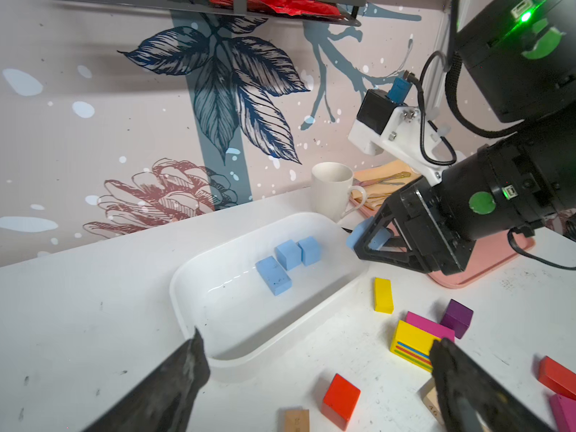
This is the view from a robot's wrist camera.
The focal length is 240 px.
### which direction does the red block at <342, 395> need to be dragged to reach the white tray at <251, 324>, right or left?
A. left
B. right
A. left

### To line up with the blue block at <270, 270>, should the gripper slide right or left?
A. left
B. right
A. left

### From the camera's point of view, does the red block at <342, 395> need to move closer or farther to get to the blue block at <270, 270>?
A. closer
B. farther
B. farther

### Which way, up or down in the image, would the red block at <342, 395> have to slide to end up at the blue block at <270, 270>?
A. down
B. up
B. up

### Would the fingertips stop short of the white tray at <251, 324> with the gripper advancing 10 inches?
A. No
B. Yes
A. No

